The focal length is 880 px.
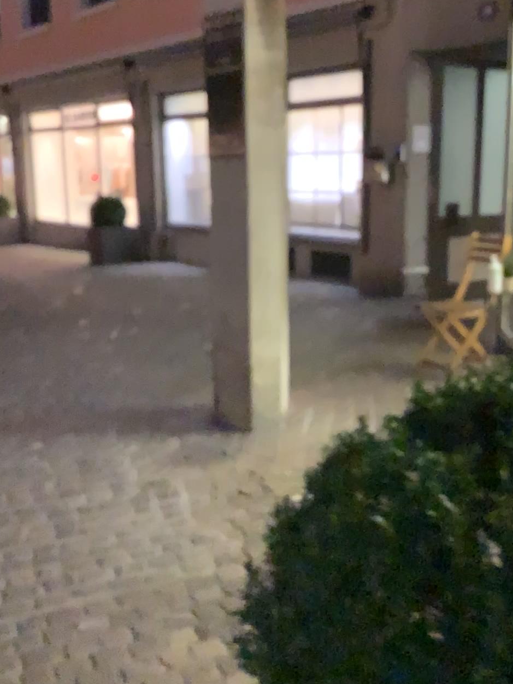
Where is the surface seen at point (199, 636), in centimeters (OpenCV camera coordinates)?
(-16, 82, 247)

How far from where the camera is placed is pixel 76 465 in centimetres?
397

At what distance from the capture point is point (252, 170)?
4.20m

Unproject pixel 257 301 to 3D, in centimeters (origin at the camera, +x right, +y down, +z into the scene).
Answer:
(0, -20, 430)

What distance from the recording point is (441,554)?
39.8 inches

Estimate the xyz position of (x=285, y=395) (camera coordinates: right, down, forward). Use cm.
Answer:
(16, 28, 469)

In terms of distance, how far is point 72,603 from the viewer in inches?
107

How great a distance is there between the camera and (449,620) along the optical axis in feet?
3.10

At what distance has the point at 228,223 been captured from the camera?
14.2ft

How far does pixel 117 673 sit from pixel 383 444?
1435 mm

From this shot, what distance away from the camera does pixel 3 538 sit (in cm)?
323

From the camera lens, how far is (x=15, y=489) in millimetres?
3713

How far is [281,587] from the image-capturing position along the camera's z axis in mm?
1226

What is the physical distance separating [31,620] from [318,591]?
5.76 feet
